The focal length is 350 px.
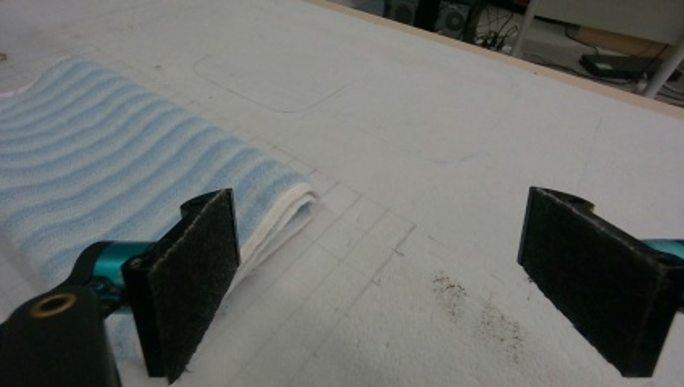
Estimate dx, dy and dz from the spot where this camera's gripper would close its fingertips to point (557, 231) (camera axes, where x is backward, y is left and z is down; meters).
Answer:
(0.028, -0.043, 0.003)

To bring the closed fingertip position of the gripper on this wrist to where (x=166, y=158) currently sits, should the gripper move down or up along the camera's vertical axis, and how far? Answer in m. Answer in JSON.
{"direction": "up", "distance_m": 0.028}

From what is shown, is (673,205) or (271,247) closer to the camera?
(271,247)

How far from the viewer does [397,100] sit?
31.1 centimetres

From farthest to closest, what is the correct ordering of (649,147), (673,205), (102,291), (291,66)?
1. (291,66)
2. (649,147)
3. (673,205)
4. (102,291)

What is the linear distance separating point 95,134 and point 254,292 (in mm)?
169

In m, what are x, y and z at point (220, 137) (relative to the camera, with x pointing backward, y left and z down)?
(-0.227, 0.079, -0.036)

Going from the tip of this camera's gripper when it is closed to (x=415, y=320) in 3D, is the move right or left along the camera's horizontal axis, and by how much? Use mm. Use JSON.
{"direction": "right", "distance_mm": 27}

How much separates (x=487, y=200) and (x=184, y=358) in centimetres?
20.3

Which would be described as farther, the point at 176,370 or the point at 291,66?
the point at 291,66

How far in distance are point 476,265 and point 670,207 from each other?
15.2cm

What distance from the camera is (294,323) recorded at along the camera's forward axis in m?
0.165

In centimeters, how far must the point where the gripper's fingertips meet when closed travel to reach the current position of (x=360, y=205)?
10.8

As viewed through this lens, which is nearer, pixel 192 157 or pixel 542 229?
pixel 542 229

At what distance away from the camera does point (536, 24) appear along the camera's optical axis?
2.217 metres

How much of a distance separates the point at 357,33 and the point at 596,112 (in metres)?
0.262

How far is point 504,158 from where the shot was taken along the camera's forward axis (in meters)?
0.259

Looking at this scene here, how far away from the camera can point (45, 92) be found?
0.277 m

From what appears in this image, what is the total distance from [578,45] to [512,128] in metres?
2.252

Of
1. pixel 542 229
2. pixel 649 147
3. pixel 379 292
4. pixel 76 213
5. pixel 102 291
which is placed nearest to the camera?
pixel 102 291

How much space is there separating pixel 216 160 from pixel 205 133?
28 mm

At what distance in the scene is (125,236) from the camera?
0.625 ft

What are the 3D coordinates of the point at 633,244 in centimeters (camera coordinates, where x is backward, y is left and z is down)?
(-6.6, -5.5, 1.0)

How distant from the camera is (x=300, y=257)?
0.191 m

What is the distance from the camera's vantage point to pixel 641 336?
63mm

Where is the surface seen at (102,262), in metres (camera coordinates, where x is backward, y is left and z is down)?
(-0.071, 0.049, 0.014)

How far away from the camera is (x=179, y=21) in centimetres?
42.0
